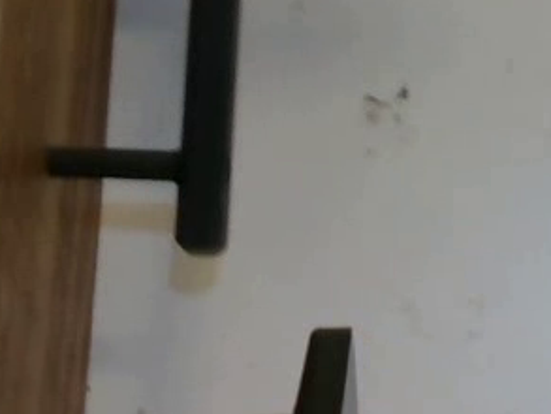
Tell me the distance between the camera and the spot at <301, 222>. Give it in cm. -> 41.9
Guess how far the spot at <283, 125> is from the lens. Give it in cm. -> 42.7
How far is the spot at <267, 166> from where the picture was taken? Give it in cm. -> 42.5
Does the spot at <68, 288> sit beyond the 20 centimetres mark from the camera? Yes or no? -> yes
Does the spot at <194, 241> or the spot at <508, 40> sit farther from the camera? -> spot at <508, 40>
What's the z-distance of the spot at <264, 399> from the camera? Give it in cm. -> 40.9
